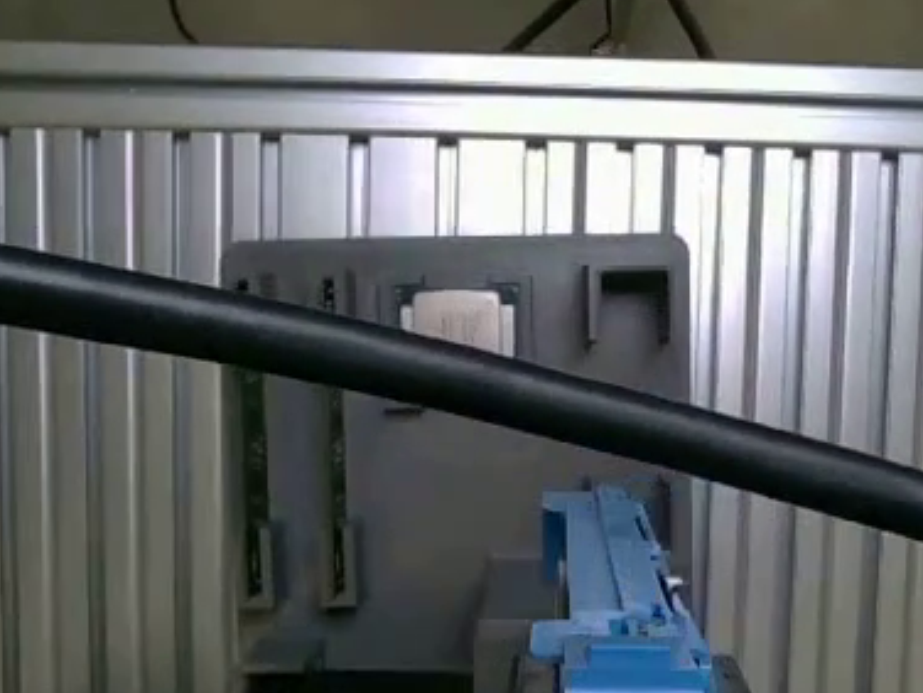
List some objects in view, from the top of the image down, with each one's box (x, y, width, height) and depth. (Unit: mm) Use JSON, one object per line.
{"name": "gray plastic board", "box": [223, 236, 467, 435], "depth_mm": 436}
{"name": "white square chip", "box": [400, 290, 116, 66], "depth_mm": 417}

